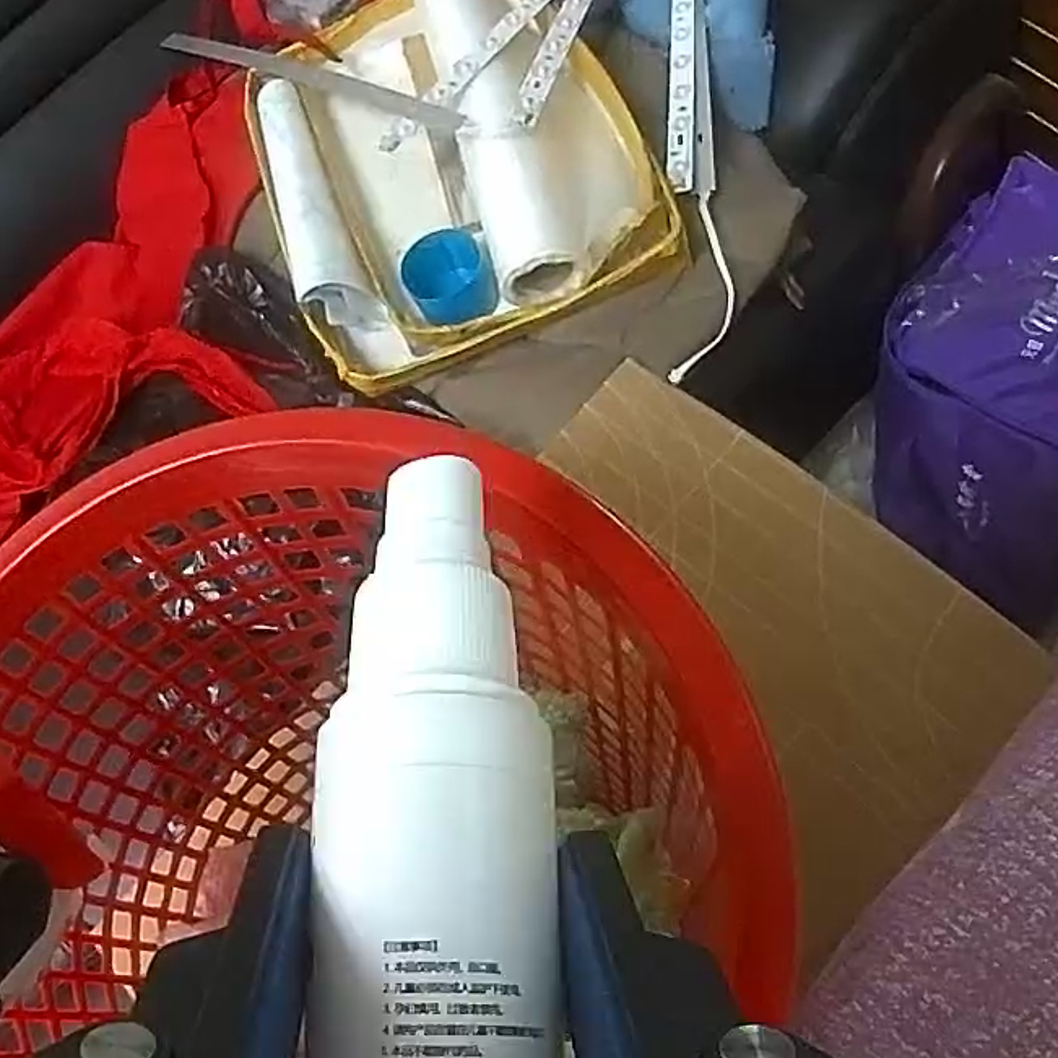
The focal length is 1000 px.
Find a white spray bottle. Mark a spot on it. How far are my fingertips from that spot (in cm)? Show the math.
Where the fingertips would meet: at (431, 871), depth ≈ 12.9 cm
White spray bottle: at (433, 875), depth ≈ 10.6 cm
Ahead = object depth - fingertip depth = 10.6 - 12.9 = -2.3 cm
Right of the fingertips ≈ 0.0 cm
Down from the fingertips ≈ -0.6 cm
Total distance = sqrt(ahead^2 + right^2 + down^2) = sqrt((-2.3)^2 + 0.0^2 + (-0.6)^2) = 2.4 cm
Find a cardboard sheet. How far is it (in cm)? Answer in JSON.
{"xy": [797, 582], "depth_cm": 34.5}
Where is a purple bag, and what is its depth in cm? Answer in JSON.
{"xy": [1008, 403], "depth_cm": 70.5}
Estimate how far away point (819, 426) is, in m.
0.80
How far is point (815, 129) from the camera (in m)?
0.63
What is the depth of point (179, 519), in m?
0.23
